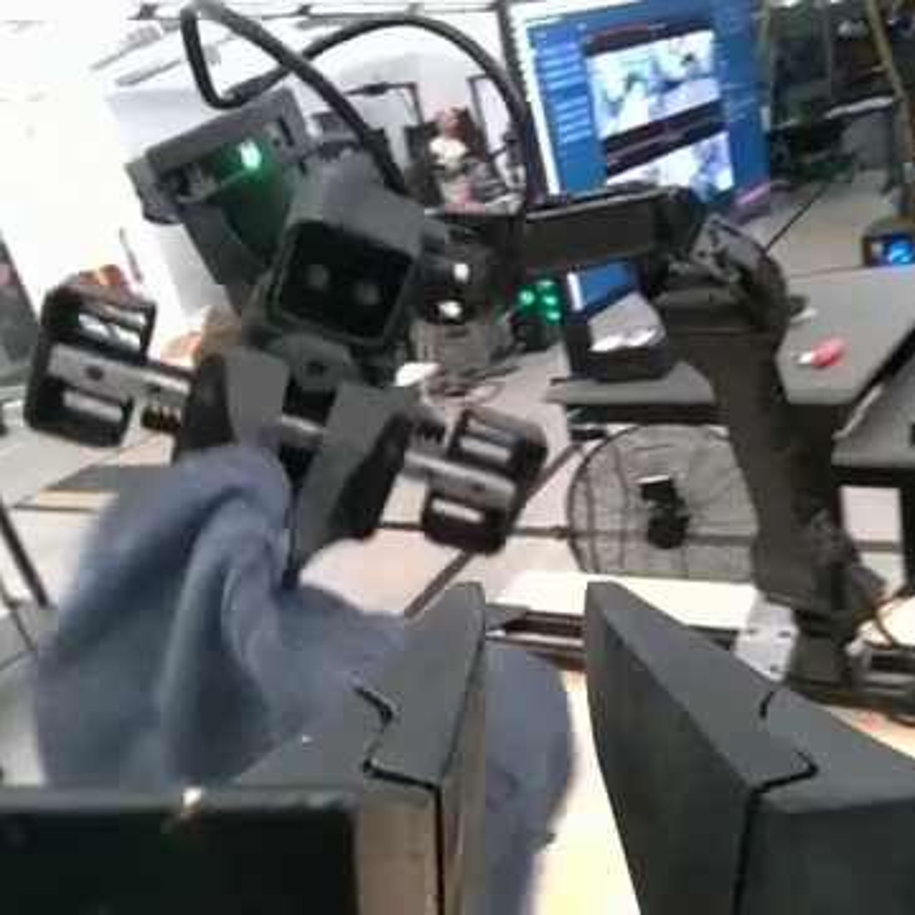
The lateral move that lines the hand up with the cloth near (199, 659) is 75 mm left.
Looking through the wrist camera, the vertical separation between the gripper's forward line and the cloth near (199, 659) is 63 mm down.
Measured along the approach axis, the fingertips are short of the cloth near (199, 659) by 85 mm.
